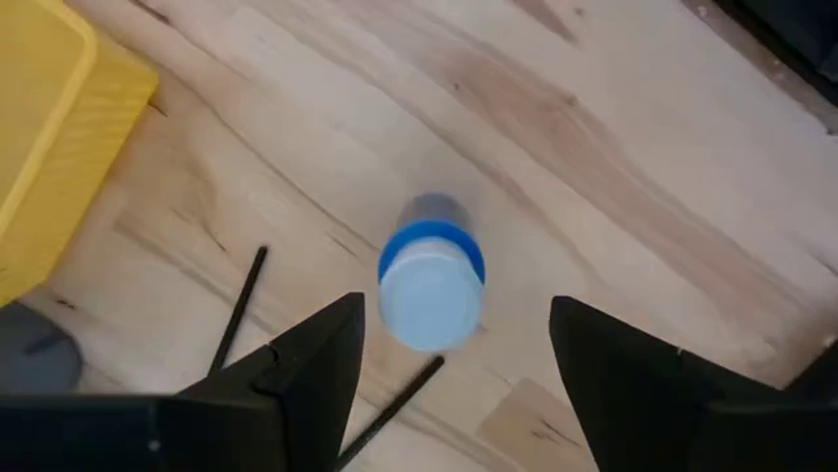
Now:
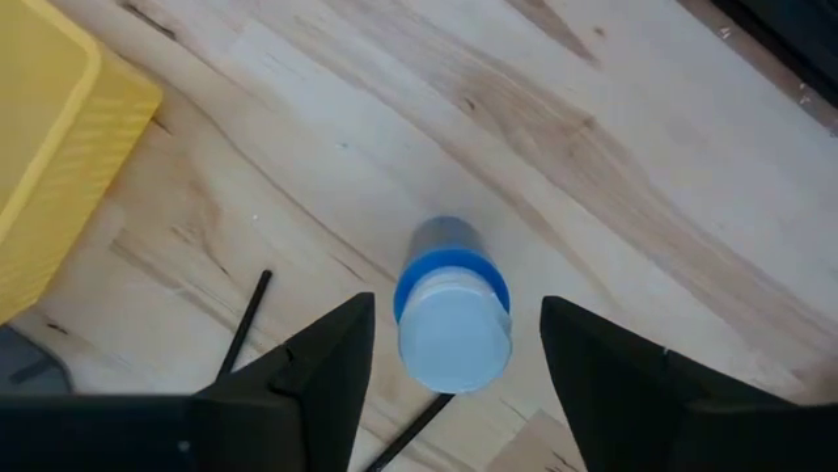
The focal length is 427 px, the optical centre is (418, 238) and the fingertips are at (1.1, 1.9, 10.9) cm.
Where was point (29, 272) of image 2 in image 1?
[37, 250]
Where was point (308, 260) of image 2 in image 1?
[302, 236]
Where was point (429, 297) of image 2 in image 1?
[409, 262]
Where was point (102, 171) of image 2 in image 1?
[103, 152]
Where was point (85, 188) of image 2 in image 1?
[87, 168]
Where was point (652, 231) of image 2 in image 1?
[633, 207]
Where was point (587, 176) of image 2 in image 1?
[569, 153]
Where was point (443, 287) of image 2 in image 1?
[421, 254]
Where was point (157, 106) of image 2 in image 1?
[153, 90]
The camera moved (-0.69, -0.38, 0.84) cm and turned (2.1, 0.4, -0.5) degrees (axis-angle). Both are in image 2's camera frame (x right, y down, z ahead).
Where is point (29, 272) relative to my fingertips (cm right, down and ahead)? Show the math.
Match in image 1: (37, 250)
Lens distortion: small
Corrected for the turn = (37, 250) rotated by (-2.1, -0.4, 0.5) degrees = (31, 262)
Shift in y = 262 − 272 = -10 px
Pixels from centre = 262 − 238 = 24 px
Depth = (focal length × move down − pixels from centre × move ahead) / shift = (427 × (-0.38) − 24 × 0.84) / (-10) = (-162.26 − 20.16) / (-10) = -182.42 / (-10) = 18.2 cm
Right of the camera ≈ -16.8 cm
Down from the camera ≈ 1.4 cm
Offset = (right, down, depth) − fingertips = (-16.8, 1.4, 18.2) − (1.1, 1.9, 10.9) = (-17.9, -0.5, 7.3) cm
Is that point where the fingertips would close? no
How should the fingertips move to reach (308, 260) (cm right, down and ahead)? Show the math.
Match in image 1: (302, 236)
Lens distortion: small
Corrected for the turn = (302, 236) rotated by (-2.1, -0.4, 0.5) degrees = (299, 251)
Shift in x = 299 − 308 = -9 px, too small to triangulate
Estimated depth ≈ 20.2 cm
Right of the camera = (x − centre x) × depth / focal length = (308 − 418) × 20.2 / 427 = -5.2 cm
Down from the camera = (y − centre y) × depth / focal length = (260 − 238) × 20.2 / 427 = 1.0 cm
Offset = (right, down, depth) − fingertips = (-5.2, 1.0, 20.2) − (1.1, 1.9, 10.9) = (-6.3, -0.9, 9.3) cm
Is that point where the fingertips would close? no
